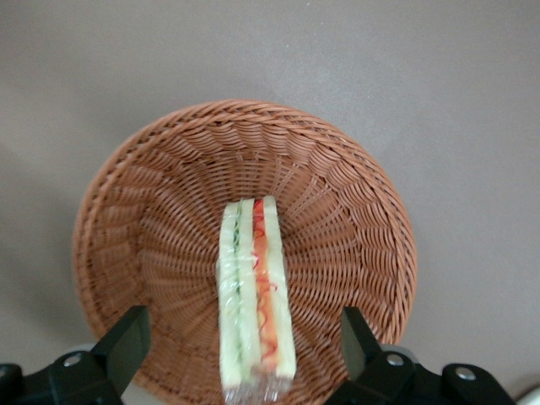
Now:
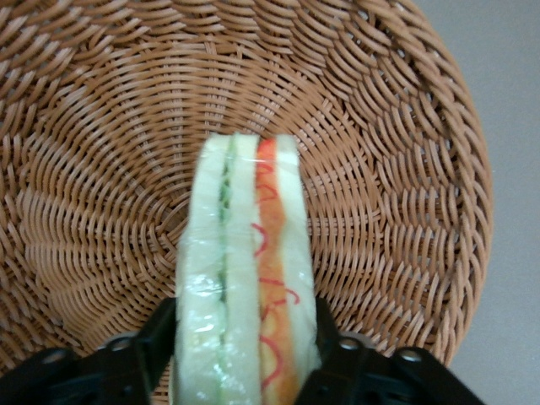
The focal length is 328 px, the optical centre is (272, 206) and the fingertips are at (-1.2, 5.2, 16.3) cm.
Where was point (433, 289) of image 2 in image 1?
[389, 287]
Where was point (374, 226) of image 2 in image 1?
[353, 249]
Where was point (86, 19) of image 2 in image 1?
[167, 155]
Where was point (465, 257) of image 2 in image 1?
[401, 268]
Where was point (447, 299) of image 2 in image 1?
[395, 293]
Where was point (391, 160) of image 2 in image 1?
[356, 210]
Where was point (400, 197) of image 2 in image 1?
[365, 231]
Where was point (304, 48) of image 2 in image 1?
[294, 154]
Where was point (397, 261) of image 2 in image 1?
[370, 270]
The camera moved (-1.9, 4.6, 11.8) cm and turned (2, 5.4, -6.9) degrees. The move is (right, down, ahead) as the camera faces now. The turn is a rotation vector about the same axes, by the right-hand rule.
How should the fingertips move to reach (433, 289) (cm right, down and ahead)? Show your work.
Same point in image 1: (389, 287)
Lens distortion: small
With the camera's turn undone = (389, 287) rotated by (-2, -5.4, 6.9) degrees = (345, 308)
Shift in x = 345 - 433 = -88 px
Pixels from centre = 345 - 272 = 73 px
Depth = (focal length * move right - pixels from centre * move ahead) / shift = (328 * (-1.9) - 73 * 11.8) / (-88) = (-623.2 - 861.4) / (-88) = -1484.6 / (-88) = 16.9 cm
Right of the camera = (x - centre x) * depth / focal length = (433 - 272) * 16.9 / 328 = 8.3 cm
Down from the camera = (y - centre y) * depth / focal length = (289 - 206) * 16.9 / 328 = 4.3 cm
From the fingertips = (right, down, depth) - fingertips = (8.3, 4.3, 16.9) - (-1.2, 5.2, 16.3) = (9.5, -0.9, 0.6) cm
Between the fingers? no
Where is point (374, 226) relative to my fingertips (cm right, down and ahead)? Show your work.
Same point in image 1: (353, 249)
Lens distortion: small
With the camera's turn undone = (353, 249) rotated by (-2, -5.4, 6.9) degrees = (315, 267)
Shift in x = 315 - 374 = -59 px
Pixels from centre = 315 - 272 = 43 px
Depth = (focal length * move right - pixels from centre * move ahead) / shift = (328 * (-1.9) - 43 * 11.8) / (-59) = (-623.2 - 507.4) / (-59) = -1130.6 / (-59) = 19.2 cm
Right of the camera = (x - centre x) * depth / focal length = (374 - 272) * 19.2 / 328 = 6.0 cm
Down from the camera = (y - centre y) * depth / focal length = (226 - 206) * 19.2 / 328 = 1.2 cm
From the fingertips = (right, down, depth) - fingertips = (6.0, 1.2, 19.2) - (-1.2, 5.2, 16.3) = (7.2, -4.0, 2.9) cm
Between the fingers? no
